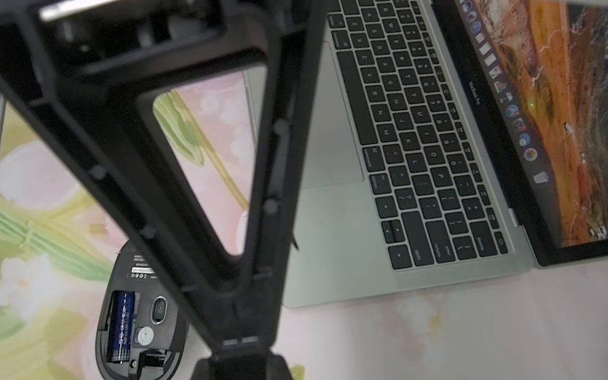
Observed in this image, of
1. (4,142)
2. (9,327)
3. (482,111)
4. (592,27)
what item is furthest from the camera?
(482,111)

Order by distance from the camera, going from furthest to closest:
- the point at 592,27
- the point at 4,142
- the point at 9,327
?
the point at 592,27, the point at 4,142, the point at 9,327

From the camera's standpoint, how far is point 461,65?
391mm

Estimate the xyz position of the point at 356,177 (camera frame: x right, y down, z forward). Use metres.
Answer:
(0.041, -0.011, 0.326)

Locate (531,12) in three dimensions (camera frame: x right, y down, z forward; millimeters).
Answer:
(185, -139, 340)

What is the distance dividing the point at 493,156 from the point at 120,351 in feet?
1.123

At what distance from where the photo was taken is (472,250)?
332 millimetres

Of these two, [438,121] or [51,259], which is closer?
[51,259]

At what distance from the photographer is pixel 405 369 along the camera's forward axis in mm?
298

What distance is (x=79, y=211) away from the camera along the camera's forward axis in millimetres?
265

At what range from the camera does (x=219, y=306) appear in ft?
0.267

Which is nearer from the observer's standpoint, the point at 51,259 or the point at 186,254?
the point at 186,254

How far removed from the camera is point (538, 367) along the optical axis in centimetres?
32.6

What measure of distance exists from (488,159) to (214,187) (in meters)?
0.244

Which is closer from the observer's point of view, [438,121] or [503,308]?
[503,308]

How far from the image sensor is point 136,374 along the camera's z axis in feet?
0.717

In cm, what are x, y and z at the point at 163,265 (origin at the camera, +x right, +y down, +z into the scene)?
(-3.0, 1.5, 7.6)

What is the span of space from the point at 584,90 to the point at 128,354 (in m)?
0.371

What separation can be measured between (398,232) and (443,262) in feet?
0.130

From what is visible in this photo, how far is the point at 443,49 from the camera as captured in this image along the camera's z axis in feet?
1.283

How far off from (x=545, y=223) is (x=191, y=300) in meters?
0.333

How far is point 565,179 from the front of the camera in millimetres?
326

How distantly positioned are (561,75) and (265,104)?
0.340 meters
